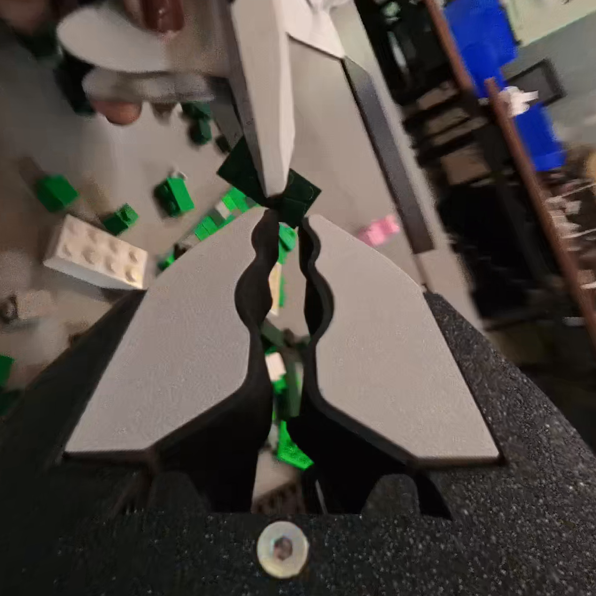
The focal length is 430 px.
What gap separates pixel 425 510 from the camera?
0.213 ft

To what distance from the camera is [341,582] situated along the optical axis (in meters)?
0.051

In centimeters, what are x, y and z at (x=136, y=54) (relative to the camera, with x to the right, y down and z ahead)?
(-4.6, -7.0, 11.3)

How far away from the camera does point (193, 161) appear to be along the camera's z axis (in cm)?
21.6

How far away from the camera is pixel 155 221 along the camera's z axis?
0.185m

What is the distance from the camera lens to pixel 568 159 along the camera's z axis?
177.9 cm

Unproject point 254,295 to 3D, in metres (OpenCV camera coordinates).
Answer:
(-0.010, -0.002, 0.098)

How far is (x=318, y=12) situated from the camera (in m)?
0.448

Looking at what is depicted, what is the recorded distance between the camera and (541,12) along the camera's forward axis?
34.7cm

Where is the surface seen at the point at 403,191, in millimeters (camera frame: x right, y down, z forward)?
(127, -137, 519)

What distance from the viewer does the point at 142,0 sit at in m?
0.103

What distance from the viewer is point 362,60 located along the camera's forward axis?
556 mm
